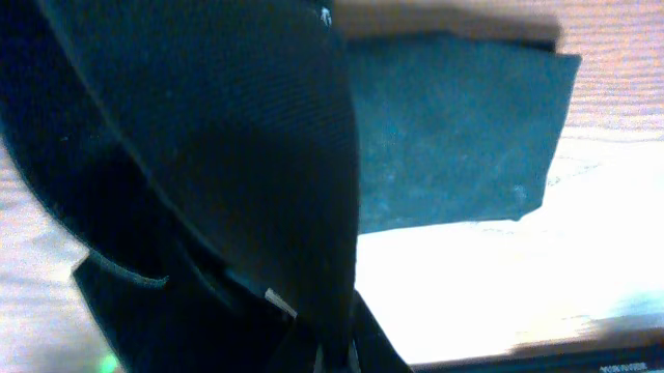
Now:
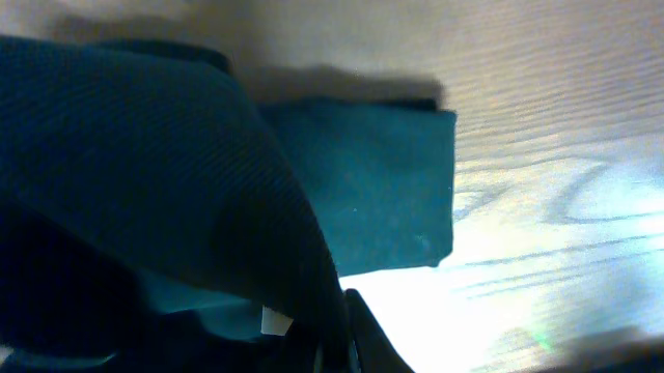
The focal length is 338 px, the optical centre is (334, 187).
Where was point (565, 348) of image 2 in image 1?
[607, 325]
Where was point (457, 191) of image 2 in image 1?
[557, 155]
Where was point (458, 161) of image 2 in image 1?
[567, 125]
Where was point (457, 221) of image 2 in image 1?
[549, 185]
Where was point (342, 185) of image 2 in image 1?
[460, 132]
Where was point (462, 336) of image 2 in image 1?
[518, 300]
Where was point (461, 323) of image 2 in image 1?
[521, 288]
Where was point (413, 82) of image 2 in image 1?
[551, 34]
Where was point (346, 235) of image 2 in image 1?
[448, 184]
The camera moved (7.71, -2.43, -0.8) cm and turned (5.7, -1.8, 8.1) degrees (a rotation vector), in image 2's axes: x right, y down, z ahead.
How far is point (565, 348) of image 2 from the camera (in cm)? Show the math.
Same point in image 1: (607, 325)
Lens distortion: small
Without the rotation = (607, 325) rotated by (-5.7, 1.8, -8.1) degrees = (658, 326)
Parallax in x = 658 - 565 = 93 px
Pixels from centre = 658 - 334 = 324 px
Depth = (focal length × move right - pixels from centre × move ahead) / parallax = (338 × 7.71 - 324 × (-0.8)) / 93 = (2605.98 - (-259.2)) / 93 = 2865.18 / 93 = 30.8 cm
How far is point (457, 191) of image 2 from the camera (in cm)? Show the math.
Same point in image 1: (557, 155)
Lens distortion: small
Without the rotation = (557, 155) rotated by (-5.7, 1.8, -8.1) degrees = (566, 156)
Parallax in x = 566 - 457 = 109 px
Pixels from centre = 566 - 334 = 232 px
Depth = (focal length × move right - pixels from centre × move ahead) / parallax = (338 × 7.71 - 232 × (-0.8)) / 109 = (2605.98 - (-185.6)) / 109 = 2791.58 / 109 = 25.6 cm
